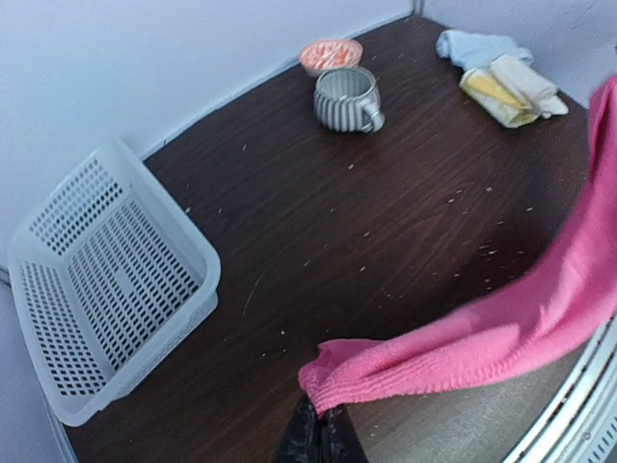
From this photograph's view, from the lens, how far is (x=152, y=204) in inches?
15.82

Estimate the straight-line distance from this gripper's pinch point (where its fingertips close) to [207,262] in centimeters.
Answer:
23.2

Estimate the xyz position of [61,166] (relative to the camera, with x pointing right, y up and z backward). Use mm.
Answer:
(-452, 132, -441)

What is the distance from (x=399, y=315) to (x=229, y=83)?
0.522 metres

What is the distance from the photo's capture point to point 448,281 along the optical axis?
0.368 meters

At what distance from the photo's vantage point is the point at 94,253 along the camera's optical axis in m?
0.441

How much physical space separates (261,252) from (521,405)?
0.373 metres

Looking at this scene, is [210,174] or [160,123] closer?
[210,174]

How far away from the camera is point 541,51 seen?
1.713ft

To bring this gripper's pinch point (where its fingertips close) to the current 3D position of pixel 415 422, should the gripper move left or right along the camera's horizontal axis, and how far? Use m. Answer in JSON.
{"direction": "right", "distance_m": 0.106}

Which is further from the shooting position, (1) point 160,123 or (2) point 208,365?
(1) point 160,123

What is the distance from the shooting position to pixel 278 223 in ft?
1.414

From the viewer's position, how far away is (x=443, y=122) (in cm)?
48.3

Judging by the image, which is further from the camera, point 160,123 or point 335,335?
point 160,123

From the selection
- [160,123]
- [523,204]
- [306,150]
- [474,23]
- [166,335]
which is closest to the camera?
[166,335]

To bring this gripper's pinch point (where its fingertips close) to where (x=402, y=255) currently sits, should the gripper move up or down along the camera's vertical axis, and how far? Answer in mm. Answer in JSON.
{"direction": "up", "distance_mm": 36}

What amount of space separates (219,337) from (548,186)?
0.517 meters

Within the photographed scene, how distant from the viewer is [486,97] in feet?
1.548

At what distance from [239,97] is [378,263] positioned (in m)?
0.419

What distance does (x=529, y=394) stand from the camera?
0.292m

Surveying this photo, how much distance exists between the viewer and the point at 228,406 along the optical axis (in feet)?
1.083

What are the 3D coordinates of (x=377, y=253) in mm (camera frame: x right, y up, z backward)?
(75, -15, -395)

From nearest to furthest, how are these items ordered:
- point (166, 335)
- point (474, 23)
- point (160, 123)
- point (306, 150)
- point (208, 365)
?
1. point (166, 335)
2. point (208, 365)
3. point (306, 150)
4. point (160, 123)
5. point (474, 23)

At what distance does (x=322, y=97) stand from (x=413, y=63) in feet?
0.897

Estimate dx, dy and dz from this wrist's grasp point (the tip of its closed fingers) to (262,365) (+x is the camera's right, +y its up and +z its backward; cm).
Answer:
(-6.3, -8.8, -25.6)

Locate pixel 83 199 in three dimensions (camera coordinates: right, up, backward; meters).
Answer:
(-0.378, 0.068, -0.430)
